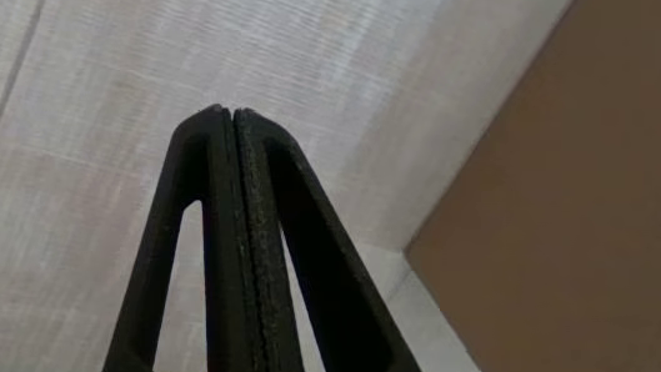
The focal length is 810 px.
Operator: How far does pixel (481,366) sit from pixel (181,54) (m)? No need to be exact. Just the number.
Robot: 0.16
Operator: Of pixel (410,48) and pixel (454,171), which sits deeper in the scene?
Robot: pixel (454,171)
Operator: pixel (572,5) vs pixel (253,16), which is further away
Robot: pixel (572,5)
